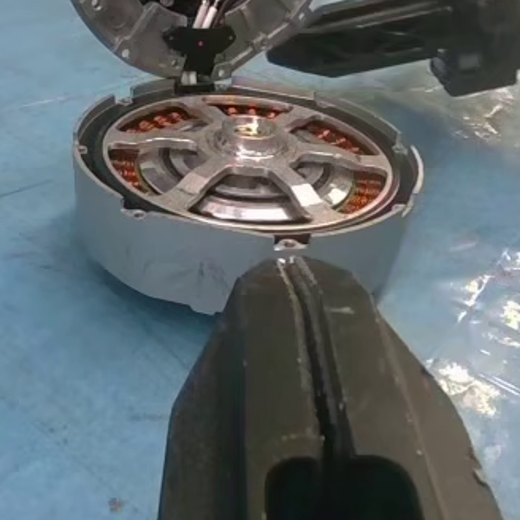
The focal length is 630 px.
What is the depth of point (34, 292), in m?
0.16
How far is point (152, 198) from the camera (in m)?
0.15
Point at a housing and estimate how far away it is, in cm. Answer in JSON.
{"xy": [130, 240], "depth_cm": 14.4}
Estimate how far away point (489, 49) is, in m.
0.23
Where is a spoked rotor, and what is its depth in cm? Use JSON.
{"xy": [246, 164], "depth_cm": 15.9}
